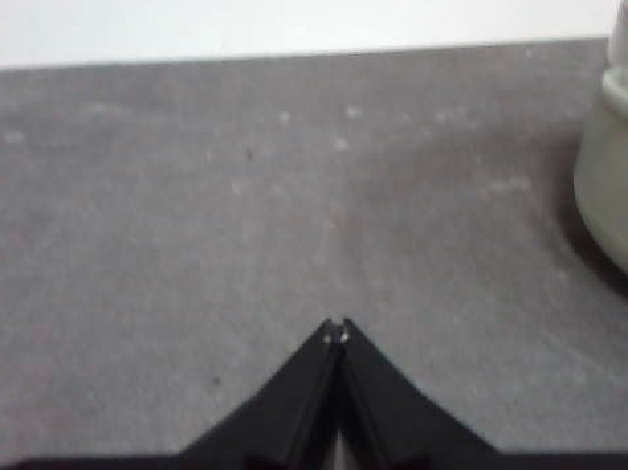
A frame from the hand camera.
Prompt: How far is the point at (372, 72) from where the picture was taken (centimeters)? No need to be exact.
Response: It's about 65 centimeters away.

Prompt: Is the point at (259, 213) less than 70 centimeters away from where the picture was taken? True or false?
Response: True.

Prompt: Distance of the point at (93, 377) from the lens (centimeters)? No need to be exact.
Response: Depth: 29 centimeters.

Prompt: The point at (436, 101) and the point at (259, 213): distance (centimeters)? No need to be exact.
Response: Roughly 25 centimeters in a straight line.

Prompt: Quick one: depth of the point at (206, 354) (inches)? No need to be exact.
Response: The depth is 12 inches.

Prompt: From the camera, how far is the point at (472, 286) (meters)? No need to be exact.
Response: 0.33 meters or so.

